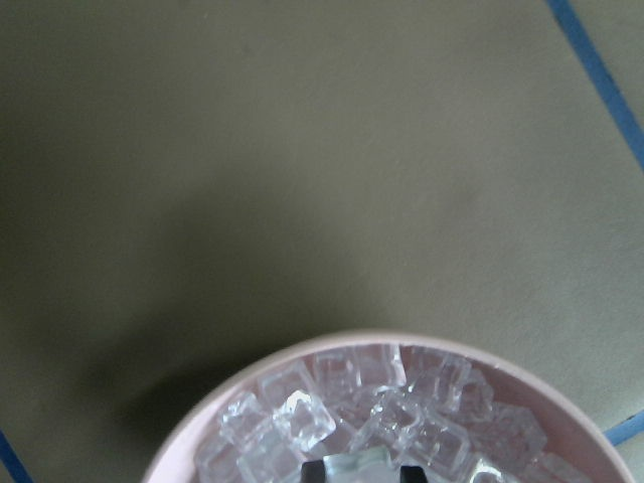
Q: Which side should I shove the ice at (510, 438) from, left or right, so it slides out of the frame across the closer side edge?
A: Left
Q: Pulling the ice toward the side edge of the photo it's farthest from: right or left?
A: Left
